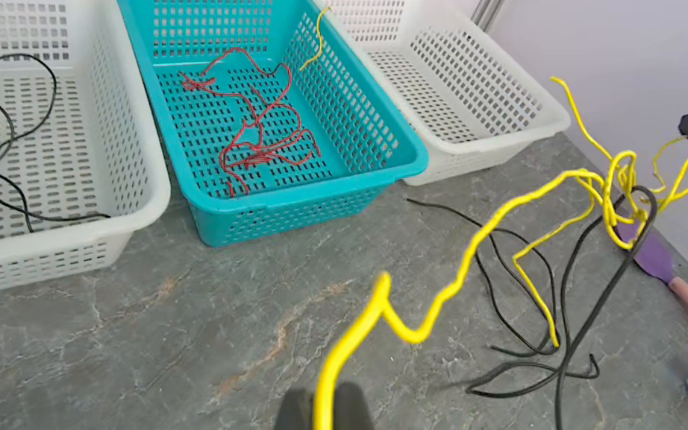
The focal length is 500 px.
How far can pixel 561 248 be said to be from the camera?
2.234 ft

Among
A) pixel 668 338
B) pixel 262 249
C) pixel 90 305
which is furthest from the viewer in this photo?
pixel 668 338

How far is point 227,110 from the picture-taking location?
629 millimetres

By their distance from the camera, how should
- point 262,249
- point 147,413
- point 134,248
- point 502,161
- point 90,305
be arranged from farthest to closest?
1. point 502,161
2. point 262,249
3. point 134,248
4. point 90,305
5. point 147,413

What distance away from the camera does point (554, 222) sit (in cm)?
70.8

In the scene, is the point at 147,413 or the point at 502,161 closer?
the point at 147,413

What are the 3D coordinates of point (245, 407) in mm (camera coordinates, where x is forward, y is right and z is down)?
(433, -82, 143)

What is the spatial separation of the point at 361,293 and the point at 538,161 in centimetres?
40.5

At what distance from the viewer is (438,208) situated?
651 millimetres

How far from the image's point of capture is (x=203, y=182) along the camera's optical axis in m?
0.546

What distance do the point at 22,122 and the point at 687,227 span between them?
0.904m

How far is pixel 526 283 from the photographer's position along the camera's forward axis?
622mm

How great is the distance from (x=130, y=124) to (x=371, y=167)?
269 millimetres

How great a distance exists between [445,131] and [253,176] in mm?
316

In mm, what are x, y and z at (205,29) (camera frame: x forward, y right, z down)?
(646, -188, -237)

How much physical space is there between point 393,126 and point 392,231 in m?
0.117

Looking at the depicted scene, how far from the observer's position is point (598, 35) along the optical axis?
0.837 metres

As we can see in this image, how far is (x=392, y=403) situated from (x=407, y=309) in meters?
0.095

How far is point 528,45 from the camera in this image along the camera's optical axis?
3.093ft

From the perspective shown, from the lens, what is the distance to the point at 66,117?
21.11 inches

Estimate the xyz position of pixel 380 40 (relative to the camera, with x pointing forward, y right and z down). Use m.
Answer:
(0.834, 0.062, -0.281)

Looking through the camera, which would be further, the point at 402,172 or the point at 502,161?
the point at 502,161
